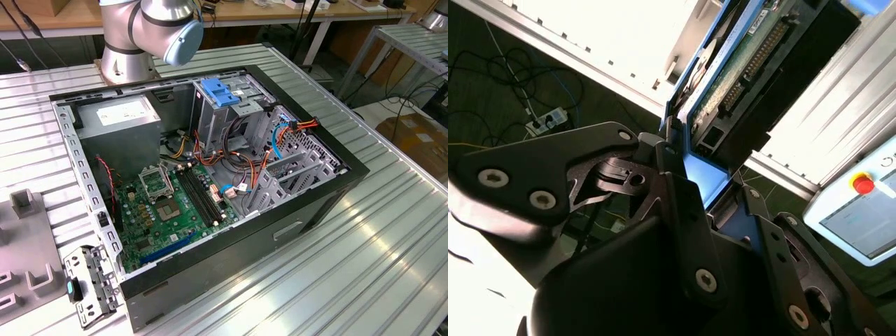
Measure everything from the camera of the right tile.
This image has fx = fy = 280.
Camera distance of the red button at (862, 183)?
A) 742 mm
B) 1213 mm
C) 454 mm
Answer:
C
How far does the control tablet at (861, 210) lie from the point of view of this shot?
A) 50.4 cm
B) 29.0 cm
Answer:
A
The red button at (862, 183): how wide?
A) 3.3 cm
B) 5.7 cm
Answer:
A
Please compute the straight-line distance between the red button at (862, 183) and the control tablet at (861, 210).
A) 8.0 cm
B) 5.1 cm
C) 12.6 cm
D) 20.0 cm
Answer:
A
